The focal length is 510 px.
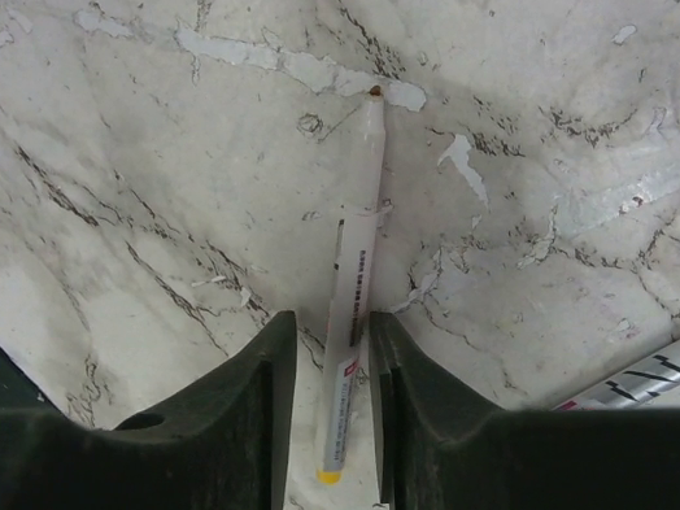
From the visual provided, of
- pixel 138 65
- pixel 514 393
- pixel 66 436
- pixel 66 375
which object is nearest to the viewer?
pixel 66 436

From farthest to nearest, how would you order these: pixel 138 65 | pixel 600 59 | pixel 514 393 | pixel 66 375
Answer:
1. pixel 66 375
2. pixel 514 393
3. pixel 138 65
4. pixel 600 59

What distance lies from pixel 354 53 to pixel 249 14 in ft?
0.088

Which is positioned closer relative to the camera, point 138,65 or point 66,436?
point 66,436

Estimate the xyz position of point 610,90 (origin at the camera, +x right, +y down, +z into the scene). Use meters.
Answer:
(0.062, -0.038, 0.115)

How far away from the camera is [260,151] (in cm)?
13.7

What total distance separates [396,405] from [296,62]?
87 mm

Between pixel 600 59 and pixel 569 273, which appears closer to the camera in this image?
pixel 600 59

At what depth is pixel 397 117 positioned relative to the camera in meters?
0.127

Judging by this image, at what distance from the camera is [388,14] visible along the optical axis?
117mm

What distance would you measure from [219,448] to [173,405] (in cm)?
2.1

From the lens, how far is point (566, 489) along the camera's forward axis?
3.1cm

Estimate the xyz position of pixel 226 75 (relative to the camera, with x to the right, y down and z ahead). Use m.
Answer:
(-0.029, -0.045, 0.130)

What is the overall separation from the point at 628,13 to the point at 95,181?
0.144 m

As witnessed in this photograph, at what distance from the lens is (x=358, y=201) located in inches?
5.41

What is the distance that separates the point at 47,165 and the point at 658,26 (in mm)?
163

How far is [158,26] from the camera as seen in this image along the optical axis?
128mm

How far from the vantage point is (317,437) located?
6.85 inches

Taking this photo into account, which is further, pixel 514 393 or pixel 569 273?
pixel 514 393

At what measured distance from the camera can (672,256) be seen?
0.420 feet

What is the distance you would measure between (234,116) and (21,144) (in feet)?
0.219

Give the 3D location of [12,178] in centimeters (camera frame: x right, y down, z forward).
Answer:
(-9.9, -2.3, 15.6)

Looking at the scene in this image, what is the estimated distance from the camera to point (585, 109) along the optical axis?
0.118 meters
